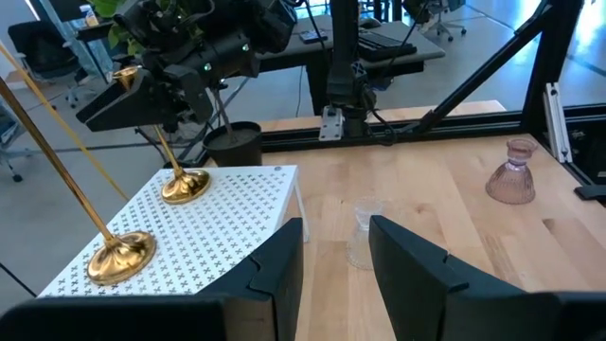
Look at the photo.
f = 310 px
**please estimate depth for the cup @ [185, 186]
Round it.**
About 39 cm

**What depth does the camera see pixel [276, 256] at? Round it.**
About 7 cm

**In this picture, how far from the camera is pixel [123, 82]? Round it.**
About 31 cm

